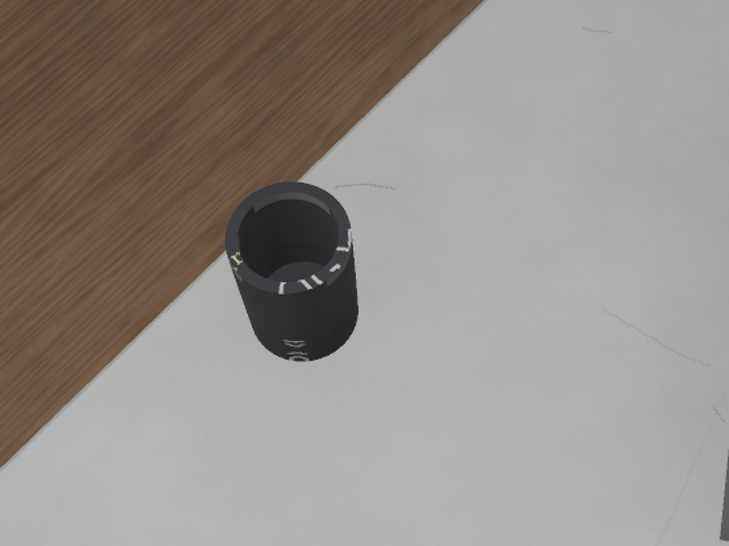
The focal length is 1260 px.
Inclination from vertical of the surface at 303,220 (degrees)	1
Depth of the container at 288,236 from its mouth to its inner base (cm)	4.2
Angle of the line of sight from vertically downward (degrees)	26
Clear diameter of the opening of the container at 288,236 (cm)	2.8
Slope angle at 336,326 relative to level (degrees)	89
